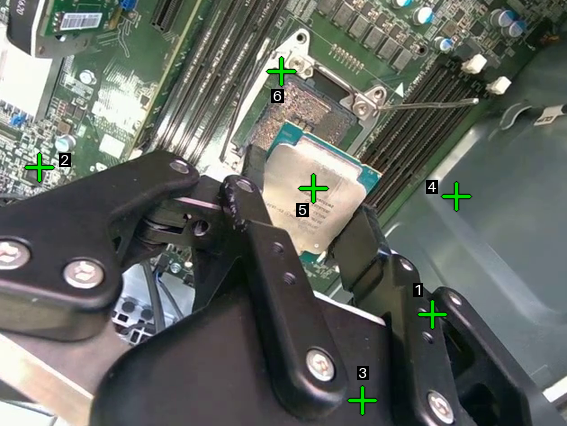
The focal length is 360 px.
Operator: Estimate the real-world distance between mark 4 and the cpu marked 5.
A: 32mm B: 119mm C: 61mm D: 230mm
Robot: B
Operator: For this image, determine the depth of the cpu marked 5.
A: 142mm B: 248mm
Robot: A
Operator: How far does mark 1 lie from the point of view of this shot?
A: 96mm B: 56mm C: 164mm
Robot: A
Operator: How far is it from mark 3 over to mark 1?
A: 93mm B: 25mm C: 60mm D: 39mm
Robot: D
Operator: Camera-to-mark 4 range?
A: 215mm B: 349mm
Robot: A
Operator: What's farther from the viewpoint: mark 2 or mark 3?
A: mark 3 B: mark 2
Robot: B
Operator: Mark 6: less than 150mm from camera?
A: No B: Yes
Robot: A
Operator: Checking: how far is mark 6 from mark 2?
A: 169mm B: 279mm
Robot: A
